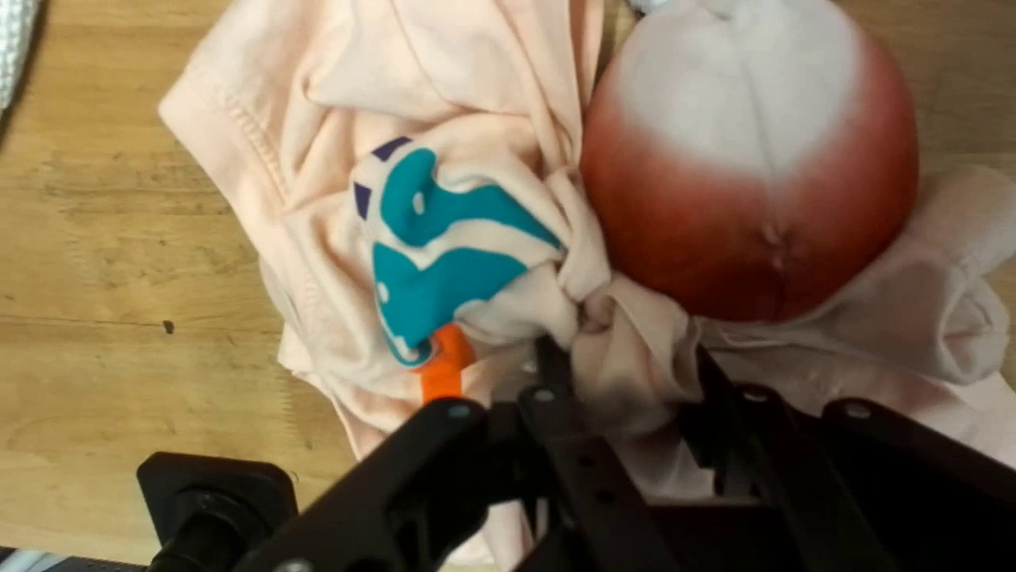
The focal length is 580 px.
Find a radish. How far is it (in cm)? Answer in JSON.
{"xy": [749, 175], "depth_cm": 13.9}
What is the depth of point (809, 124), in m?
0.136
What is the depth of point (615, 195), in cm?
15.0
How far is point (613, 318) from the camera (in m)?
0.144
